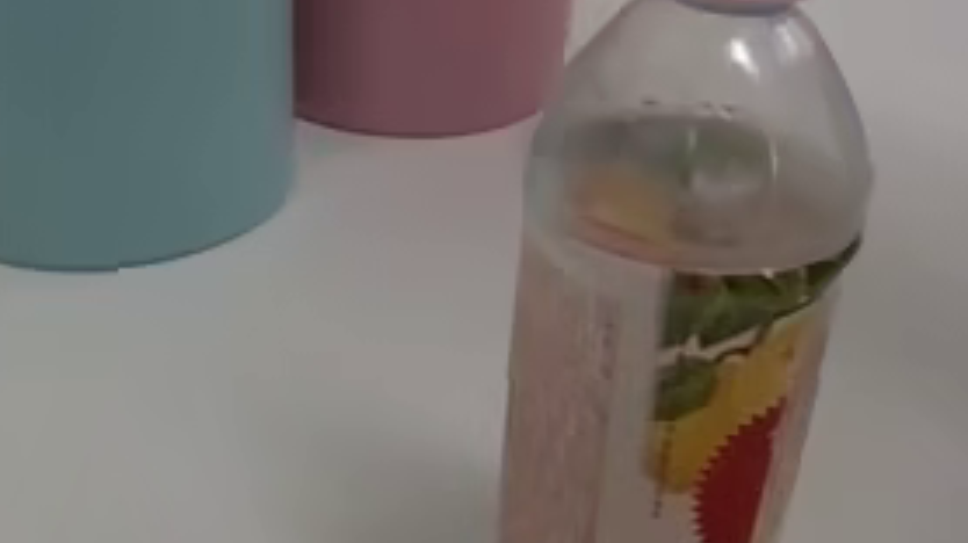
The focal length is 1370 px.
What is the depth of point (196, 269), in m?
0.503
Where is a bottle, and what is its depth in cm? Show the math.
Position in the image: (691, 214)
Endpoints: (523, 255), (828, 329)
Apparent size = √((828 − 523)² + (329 − 255)²) = 314 px
True size ≈ 6.1 cm
Depth = focal length × true size ÷ apparent size = 1370 × 6.1 ÷ 314 = 26.6 cm
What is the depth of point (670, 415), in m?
0.267
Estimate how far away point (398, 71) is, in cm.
58.1
